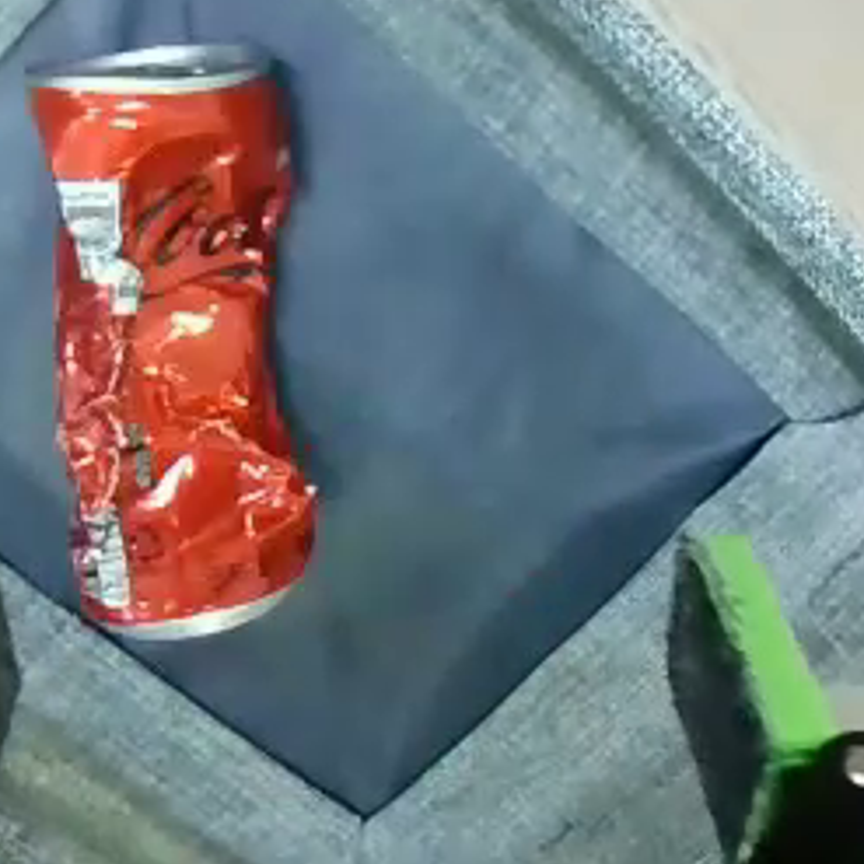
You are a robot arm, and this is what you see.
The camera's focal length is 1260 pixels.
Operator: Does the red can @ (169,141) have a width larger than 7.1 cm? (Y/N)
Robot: N
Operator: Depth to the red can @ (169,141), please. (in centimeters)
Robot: 24.2 cm from the camera.
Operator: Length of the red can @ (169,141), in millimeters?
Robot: Probably 127 mm.
